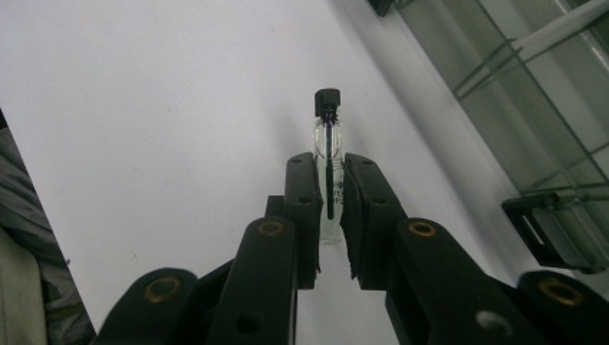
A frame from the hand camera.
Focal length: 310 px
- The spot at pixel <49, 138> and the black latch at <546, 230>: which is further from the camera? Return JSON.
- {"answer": "spot at pixel <49, 138>"}
